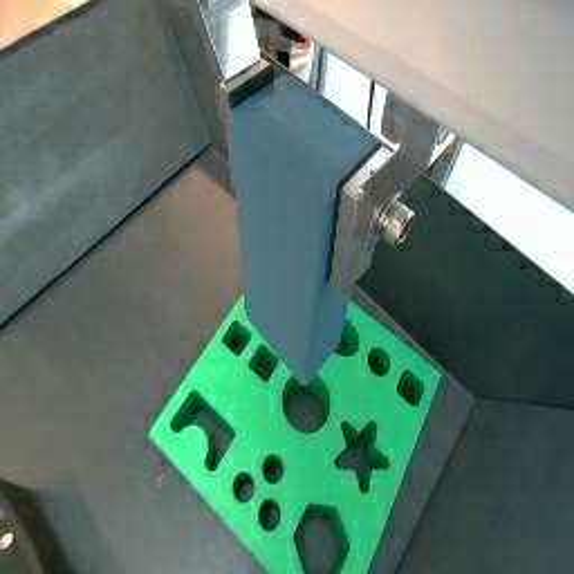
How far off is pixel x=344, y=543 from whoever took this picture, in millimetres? Its depth is about 346mm.
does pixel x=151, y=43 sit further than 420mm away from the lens yes
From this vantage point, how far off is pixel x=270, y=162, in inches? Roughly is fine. Depth: 5in.
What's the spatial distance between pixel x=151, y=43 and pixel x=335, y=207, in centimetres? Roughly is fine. Around 54cm.
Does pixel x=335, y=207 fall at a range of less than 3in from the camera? no
